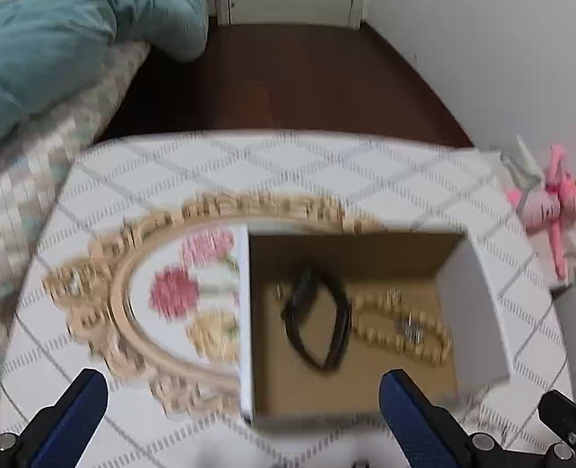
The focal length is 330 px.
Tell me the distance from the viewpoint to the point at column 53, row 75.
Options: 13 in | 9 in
13 in
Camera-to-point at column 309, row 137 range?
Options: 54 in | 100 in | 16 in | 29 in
16 in
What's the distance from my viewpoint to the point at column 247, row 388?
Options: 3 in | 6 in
6 in
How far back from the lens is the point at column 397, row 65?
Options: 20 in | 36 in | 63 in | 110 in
63 in
